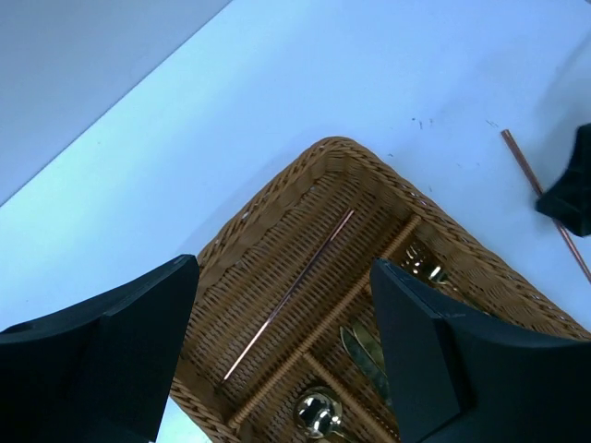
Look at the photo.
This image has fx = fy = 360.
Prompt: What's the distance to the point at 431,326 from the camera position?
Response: approximately 3.3in

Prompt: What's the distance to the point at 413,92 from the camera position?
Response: approximately 17.6in

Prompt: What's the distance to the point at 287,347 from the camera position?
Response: approximately 14.7in

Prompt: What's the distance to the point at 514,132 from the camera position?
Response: approximately 17.2in

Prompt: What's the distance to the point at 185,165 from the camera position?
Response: approximately 16.6in

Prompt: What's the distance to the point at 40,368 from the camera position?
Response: approximately 2.4in

